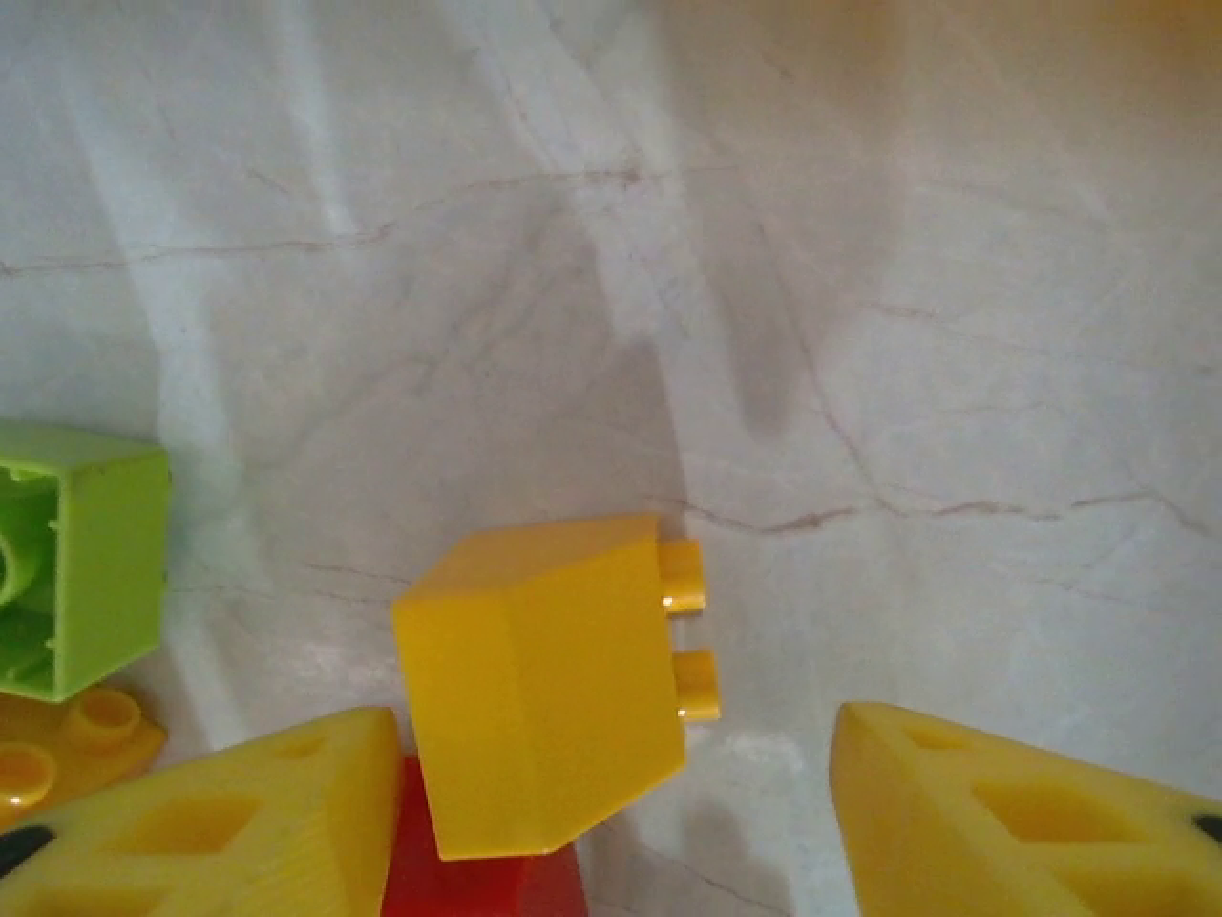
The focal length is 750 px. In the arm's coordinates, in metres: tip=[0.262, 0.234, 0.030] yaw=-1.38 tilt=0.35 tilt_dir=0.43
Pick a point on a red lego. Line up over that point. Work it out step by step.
Red lego: pixel (516, 887)
Spot straight below the gripper: (614, 744)
Offset right in the picture ≈ -0.011 m
Offset up in the picture ≈ -0.017 m
Picture right, in the arm's axes = (cos(yaw), sin(yaw)) = (cos(-1.38), sin(-1.38)) = (0.190, -0.982)
Picture up, in the arm's axes = (-sin(yaw), cos(yaw)) = (0.982, 0.190)
Move = offset right × picture right + offset up × picture up = -0.011 × (0.190, -0.982) + (-0.017) × (0.982, 0.190) = (-0.019, 0.008) m
Goal = tip + move = (0.262, 0.234) + (-0.019, 0.008) = (0.243, 0.242) m
Distance to move = √((-0.019)² + 0.008²) = 0.021 m
Lined up before the move (within 0.02 m)? 0.021 ≥ 0.02, so no
